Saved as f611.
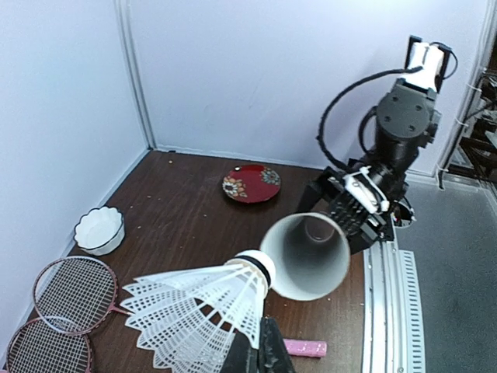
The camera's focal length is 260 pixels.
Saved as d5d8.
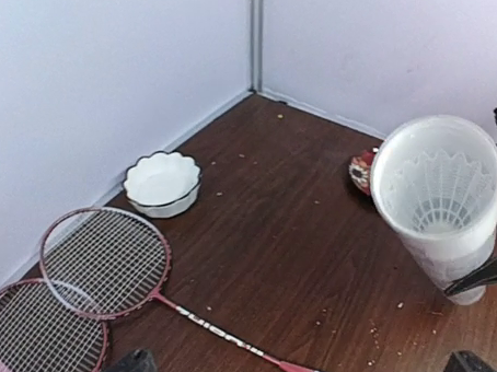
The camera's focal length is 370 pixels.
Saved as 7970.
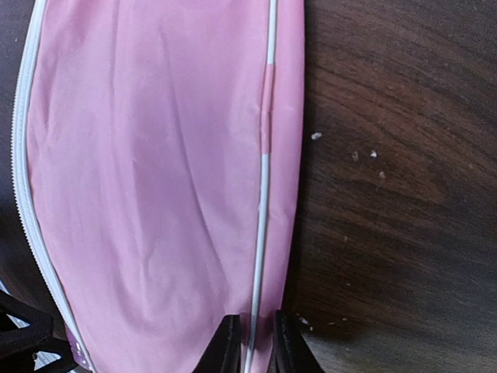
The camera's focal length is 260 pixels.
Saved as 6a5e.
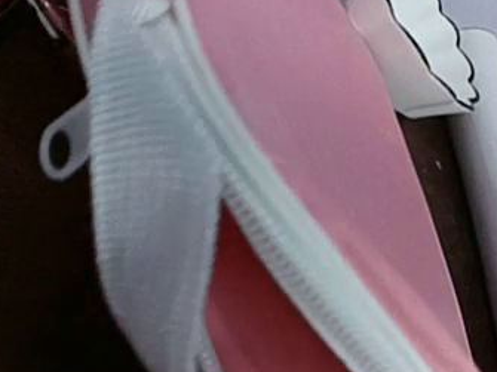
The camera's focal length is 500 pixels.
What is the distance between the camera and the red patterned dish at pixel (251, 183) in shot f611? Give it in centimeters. 71.7 cm
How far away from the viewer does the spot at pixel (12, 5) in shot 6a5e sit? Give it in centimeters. 13.7 cm
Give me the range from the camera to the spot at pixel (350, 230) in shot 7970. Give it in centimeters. 9.1 cm
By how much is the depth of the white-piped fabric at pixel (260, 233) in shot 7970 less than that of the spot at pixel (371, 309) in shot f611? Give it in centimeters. 35.3 cm
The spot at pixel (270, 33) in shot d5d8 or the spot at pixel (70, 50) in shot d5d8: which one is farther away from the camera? the spot at pixel (270, 33) in shot d5d8
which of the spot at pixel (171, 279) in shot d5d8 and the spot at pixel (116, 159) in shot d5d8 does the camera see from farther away the spot at pixel (116, 159) in shot d5d8
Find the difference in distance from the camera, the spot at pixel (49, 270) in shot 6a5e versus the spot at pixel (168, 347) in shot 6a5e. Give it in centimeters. 3.3 cm
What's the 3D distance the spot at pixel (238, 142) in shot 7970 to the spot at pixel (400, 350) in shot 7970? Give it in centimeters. 11.3 cm
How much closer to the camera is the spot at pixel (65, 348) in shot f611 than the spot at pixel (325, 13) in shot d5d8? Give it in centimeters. 37.7 cm
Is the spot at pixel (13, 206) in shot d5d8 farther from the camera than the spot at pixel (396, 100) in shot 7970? yes
